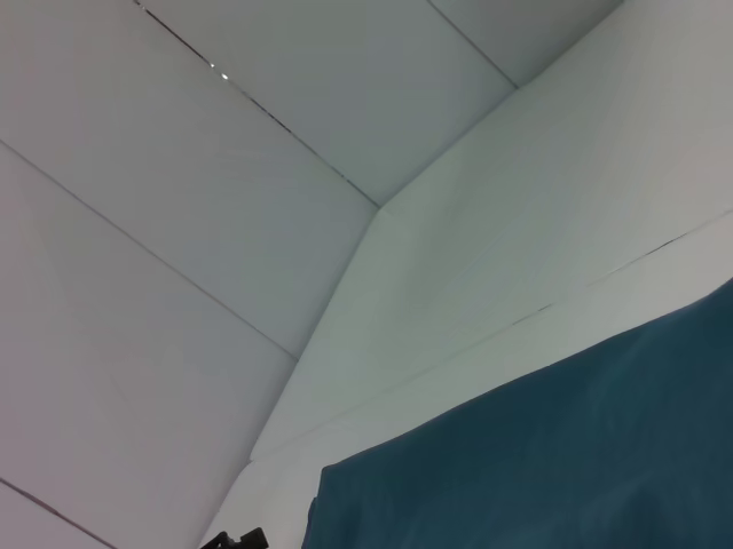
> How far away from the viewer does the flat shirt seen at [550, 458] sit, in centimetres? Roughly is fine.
43
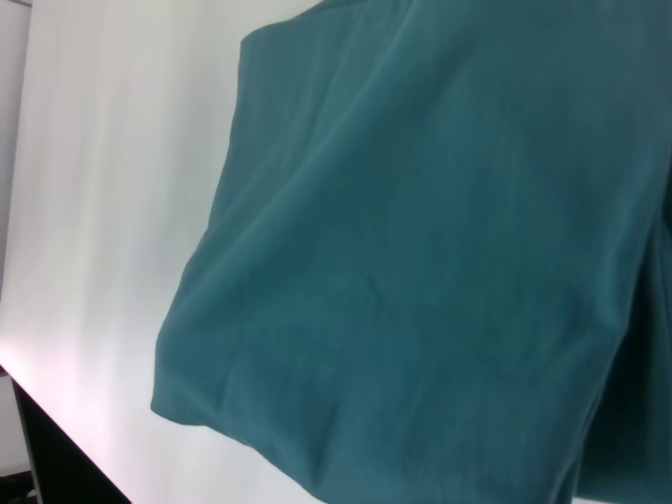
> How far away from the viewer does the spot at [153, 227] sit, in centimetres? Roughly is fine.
50
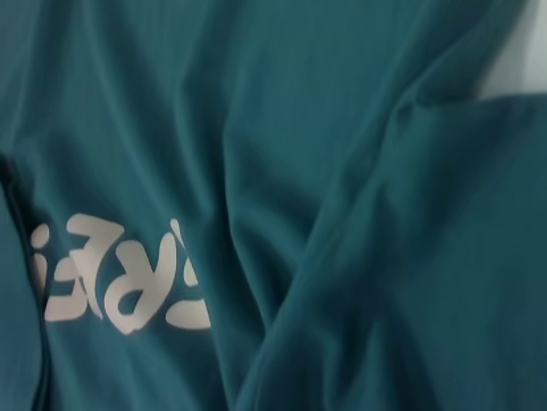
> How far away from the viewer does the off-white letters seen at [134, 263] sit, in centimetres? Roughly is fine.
37
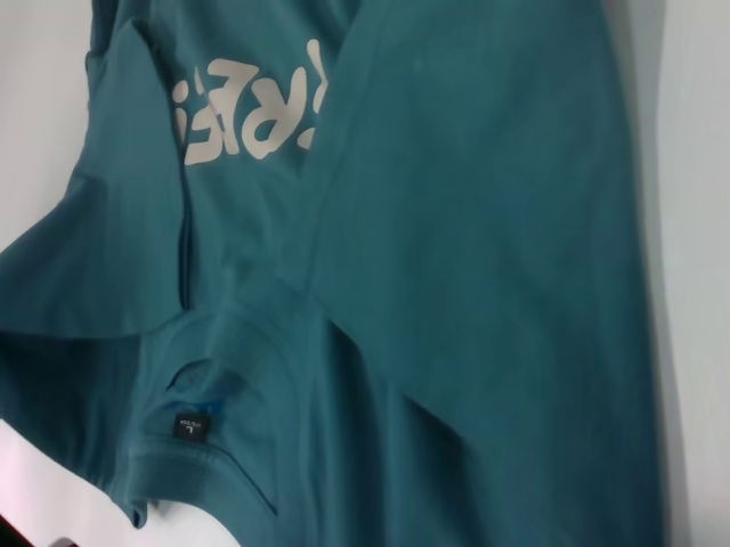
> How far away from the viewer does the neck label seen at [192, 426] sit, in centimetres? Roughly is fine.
35
